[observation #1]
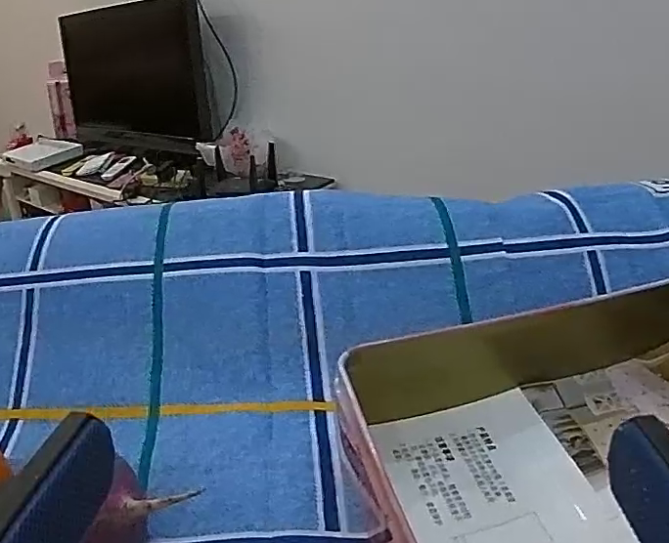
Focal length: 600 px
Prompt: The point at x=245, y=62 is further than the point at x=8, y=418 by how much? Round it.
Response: 142 centimetres

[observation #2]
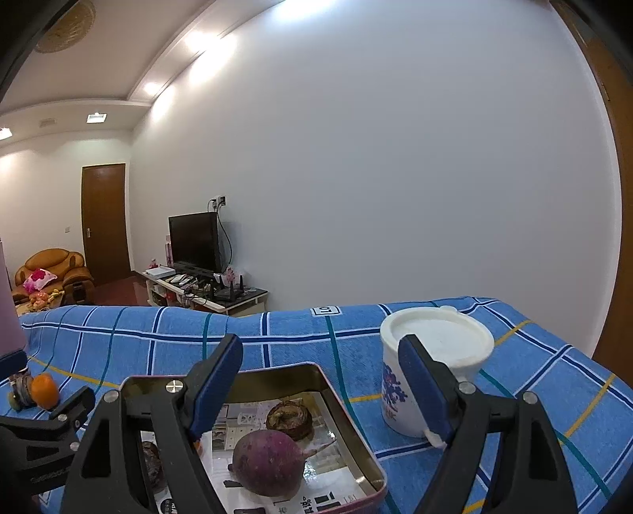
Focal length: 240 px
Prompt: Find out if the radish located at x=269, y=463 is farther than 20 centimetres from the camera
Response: nope

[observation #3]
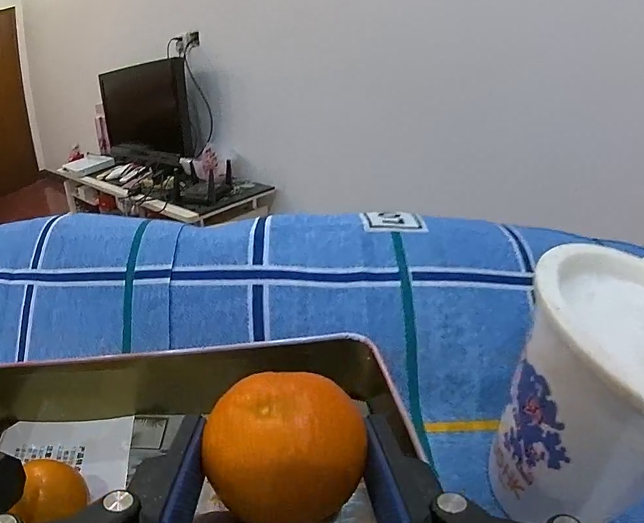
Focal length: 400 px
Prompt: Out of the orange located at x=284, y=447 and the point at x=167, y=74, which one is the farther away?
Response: the point at x=167, y=74

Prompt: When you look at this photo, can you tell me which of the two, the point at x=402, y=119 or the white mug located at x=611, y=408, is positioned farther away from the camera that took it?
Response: the point at x=402, y=119

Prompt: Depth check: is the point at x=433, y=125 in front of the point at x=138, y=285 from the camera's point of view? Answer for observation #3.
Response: nope

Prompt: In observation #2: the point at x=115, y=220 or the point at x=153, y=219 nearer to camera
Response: the point at x=153, y=219

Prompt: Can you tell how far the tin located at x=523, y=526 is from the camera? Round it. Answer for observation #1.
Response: 20 centimetres

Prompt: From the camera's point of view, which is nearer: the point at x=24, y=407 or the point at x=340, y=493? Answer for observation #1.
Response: the point at x=340, y=493

